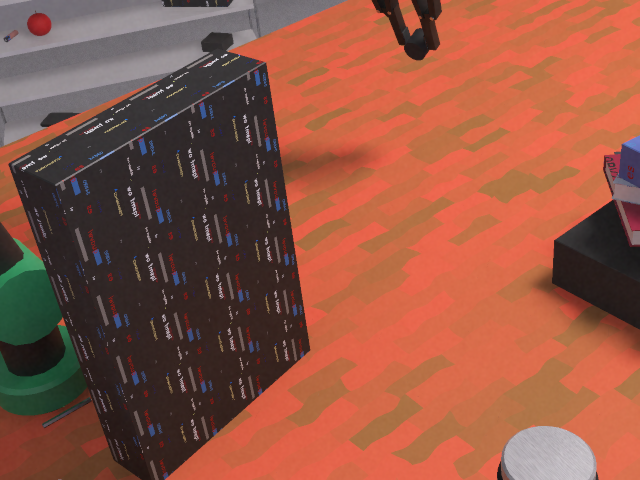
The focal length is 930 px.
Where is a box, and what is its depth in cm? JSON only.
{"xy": [171, 256], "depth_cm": 72.2}
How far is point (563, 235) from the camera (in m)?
0.93
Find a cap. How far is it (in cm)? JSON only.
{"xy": [416, 45], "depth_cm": 107.3}
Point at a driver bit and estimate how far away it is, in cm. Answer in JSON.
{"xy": [66, 412], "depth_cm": 87.9}
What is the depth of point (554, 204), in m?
1.07
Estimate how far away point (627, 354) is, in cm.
86.7
